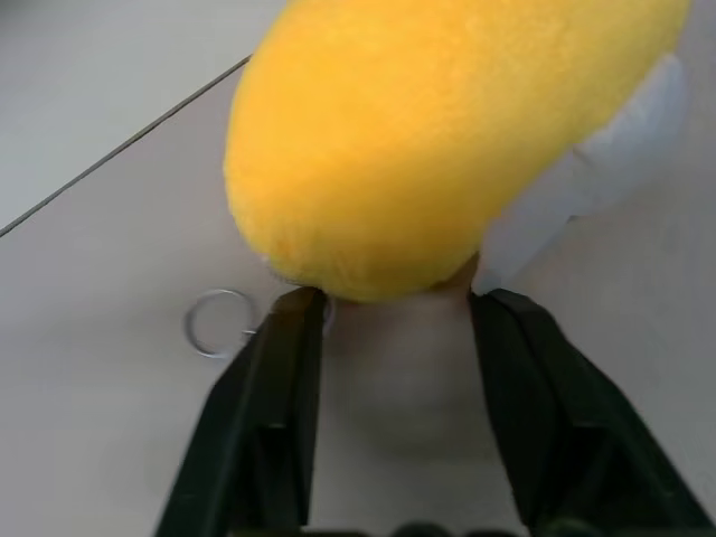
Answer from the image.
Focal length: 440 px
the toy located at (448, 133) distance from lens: 0.070m
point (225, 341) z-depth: 0.105m
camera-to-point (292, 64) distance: 0.076m
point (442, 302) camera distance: 0.099m
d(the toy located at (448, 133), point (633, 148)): 0.040m
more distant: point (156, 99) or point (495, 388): point (156, 99)
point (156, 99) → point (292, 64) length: 0.078m
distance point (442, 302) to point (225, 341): 0.052m
